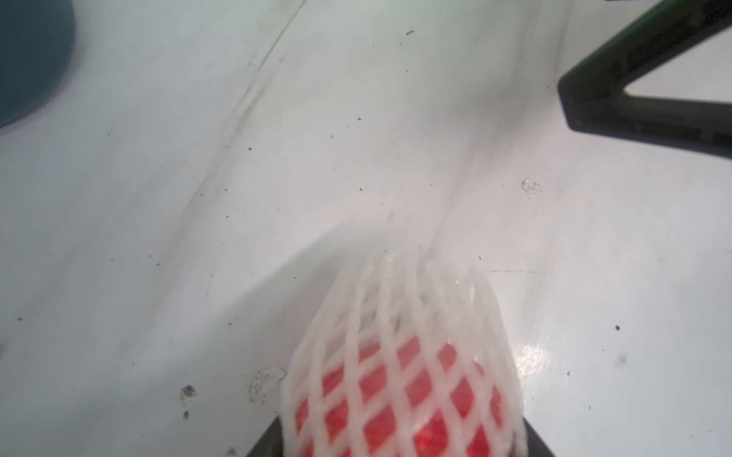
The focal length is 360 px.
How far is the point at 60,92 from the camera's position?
0.14 metres

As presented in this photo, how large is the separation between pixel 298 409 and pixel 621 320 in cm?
15.4

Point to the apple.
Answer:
(399, 443)

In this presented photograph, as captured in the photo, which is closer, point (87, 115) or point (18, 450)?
point (18, 450)

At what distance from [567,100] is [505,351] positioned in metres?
0.10

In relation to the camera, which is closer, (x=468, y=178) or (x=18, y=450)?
(x=18, y=450)

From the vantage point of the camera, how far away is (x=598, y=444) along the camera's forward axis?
0.465ft

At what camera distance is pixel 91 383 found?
0.394 ft

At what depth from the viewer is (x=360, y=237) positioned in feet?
0.47

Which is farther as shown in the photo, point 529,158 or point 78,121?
point 529,158

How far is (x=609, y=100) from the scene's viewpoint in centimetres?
7.7

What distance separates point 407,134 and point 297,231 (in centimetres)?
6.2

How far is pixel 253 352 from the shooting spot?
0.13m

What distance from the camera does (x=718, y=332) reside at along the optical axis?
0.16m

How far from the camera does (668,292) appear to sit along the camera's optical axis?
16.4 cm

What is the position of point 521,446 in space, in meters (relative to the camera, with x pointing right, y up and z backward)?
(0.034, -0.045, -0.076)

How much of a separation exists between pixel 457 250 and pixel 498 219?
25 millimetres

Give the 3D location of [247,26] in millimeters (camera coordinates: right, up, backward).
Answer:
(-49, 80, -156)
